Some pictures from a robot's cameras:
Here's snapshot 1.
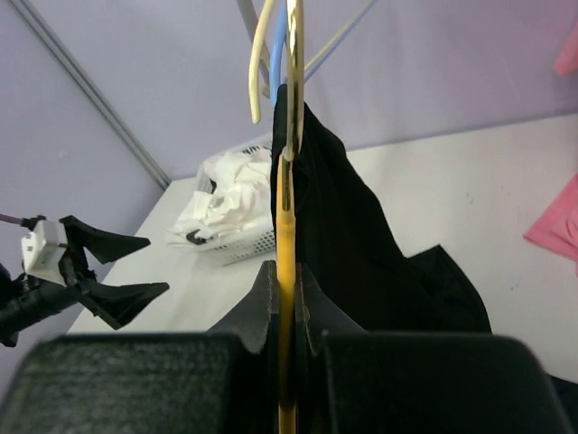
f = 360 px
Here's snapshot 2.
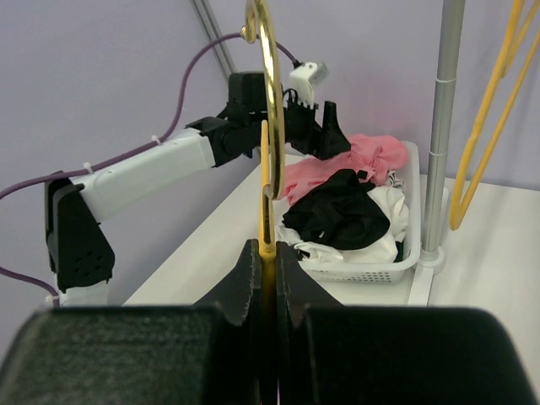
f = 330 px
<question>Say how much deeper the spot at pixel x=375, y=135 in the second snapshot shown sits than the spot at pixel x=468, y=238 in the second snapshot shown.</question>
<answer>approx. 0.169 meters</answer>
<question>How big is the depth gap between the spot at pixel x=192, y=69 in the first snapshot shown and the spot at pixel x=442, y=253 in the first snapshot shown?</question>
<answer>approx. 0.255 meters</answer>
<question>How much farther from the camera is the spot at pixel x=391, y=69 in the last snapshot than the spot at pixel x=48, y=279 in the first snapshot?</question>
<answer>0.248 meters</answer>
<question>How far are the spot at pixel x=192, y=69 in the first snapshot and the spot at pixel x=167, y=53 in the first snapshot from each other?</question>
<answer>approx. 0.066 meters</answer>
